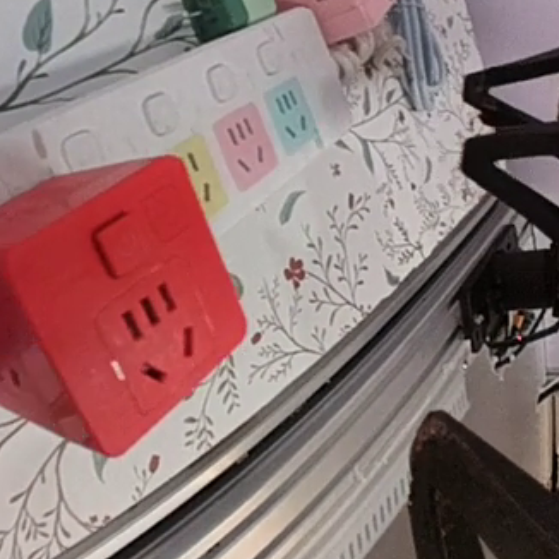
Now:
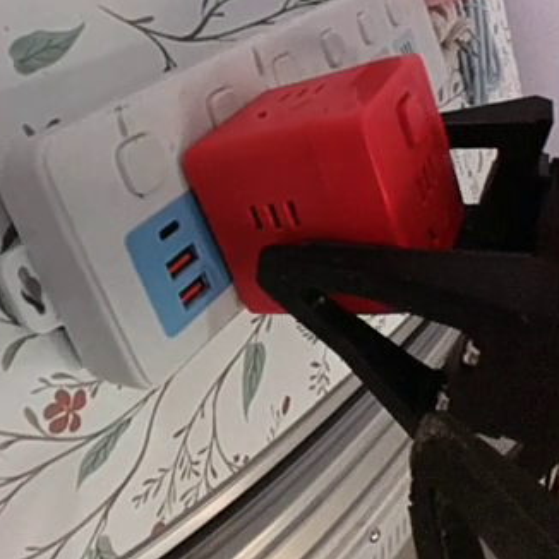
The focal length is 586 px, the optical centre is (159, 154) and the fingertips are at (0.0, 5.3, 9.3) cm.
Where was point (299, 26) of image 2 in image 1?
[112, 97]
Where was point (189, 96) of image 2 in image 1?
out of view
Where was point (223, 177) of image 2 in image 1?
out of view
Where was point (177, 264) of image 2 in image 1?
out of view
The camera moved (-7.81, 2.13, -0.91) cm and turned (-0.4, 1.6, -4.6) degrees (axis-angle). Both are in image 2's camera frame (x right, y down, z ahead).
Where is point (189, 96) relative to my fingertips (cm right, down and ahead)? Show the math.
Match in image 1: out of view, so can't triangulate
Estimated depth: about 17.7 cm
Right of the camera = (x - centre x) * depth / focal length = (189 - 159) * 17.7 / 586 = 0.9 cm
Down from the camera = (y - centre y) * depth / focal length = (96 - 154) * 17.7 / 586 = -1.8 cm
From the fingertips = (right, down, depth) - fingertips = (0.9, -1.8, 17.7) - (0.0, 5.3, 9.3) = (0.9, -7.1, 8.4) cm
Would the fingertips close on that exact spot? no
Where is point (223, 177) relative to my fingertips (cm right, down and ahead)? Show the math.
Match in image 1: out of view, so can't triangulate
Estimated depth: about 16.0 cm
Right of the camera = (x - centre x) * depth / focal length = (223 - 159) * 16.0 / 586 = 1.7 cm
Down from the camera = (y - centre y) * depth / focal length = (177 - 154) * 16.0 / 586 = 0.6 cm
From the fingertips = (right, down, depth) - fingertips = (1.7, 0.6, 16.0) - (0.0, 5.3, 9.3) = (1.7, -4.7, 6.7) cm
Would the fingertips close on that exact spot? no
